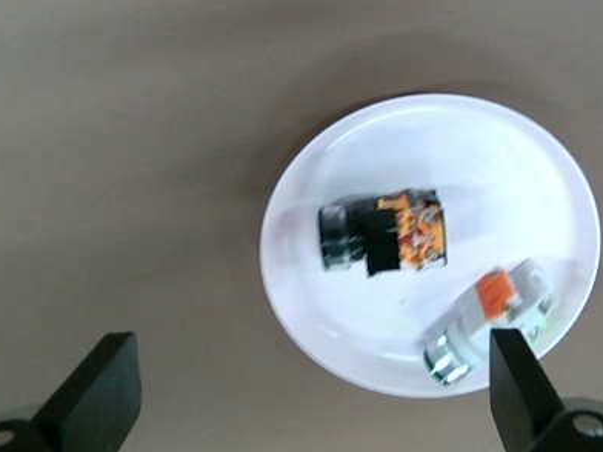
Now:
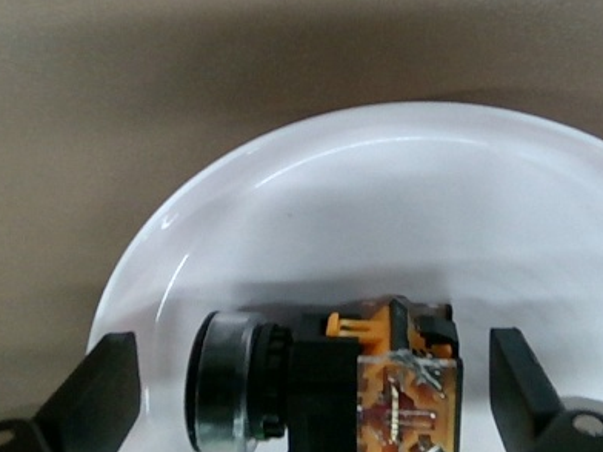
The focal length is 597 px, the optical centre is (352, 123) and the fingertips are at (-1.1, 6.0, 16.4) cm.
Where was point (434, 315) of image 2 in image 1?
[428, 194]
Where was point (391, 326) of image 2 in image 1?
[408, 200]
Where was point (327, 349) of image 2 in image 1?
[380, 213]
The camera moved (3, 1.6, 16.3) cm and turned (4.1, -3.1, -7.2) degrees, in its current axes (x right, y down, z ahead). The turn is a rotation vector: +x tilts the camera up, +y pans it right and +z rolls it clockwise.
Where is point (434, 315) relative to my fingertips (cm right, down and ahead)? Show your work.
Same point in image 1: (428, 194)
Lens distortion: too large to triangulate
Estimated depth ≈ 15.9 cm
Right of the camera = (x − centre x) × depth ÷ focal length = (434 − 352) × 15.9 ÷ 597 = 2.2 cm
Down from the camera = (y − centre y) × depth ÷ focal length = (315 − 123) × 15.9 ÷ 597 = 5.1 cm
From the fingertips = (right, down, depth) − fingertips = (2.2, 5.1, 15.9) − (-1.1, 6.0, 16.4) = (3.3, -0.9, -0.5) cm
Between the fingers? maybe
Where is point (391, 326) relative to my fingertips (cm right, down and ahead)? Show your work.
Same point in image 1: (408, 200)
Lens distortion: small
Without the rotation = (408, 200) rotated by (-4.1, 3.1, 7.2) degrees = (429, 253)
Parallax in y = 253 − 326 = -73 px
Pixels from centre = 253 − 123 = 130 px
Depth = (focal length × move down − pixels from centre × move ahead) ÷ parallax = (597 × 1.6 − 130 × 16.3) ÷ (-73) = (955.2 − 2119) ÷ (-73) = -1163.8 ÷ (-73) = 15.9 cm
Right of the camera = (x − centre x) × depth ÷ focal length = (391 − 352) × 15.9 ÷ 597 = 1.0 cm
Down from the camera = (y − centre y) × depth ÷ focal length = (326 − 123) × 15.9 ÷ 597 = 5.4 cm
From the fingertips = (right, down, depth) − fingertips = (1.0, 5.4, 15.9) − (-1.1, 6.0, 16.4) = (2.1, -0.6, -0.5) cm
Between the fingers? maybe
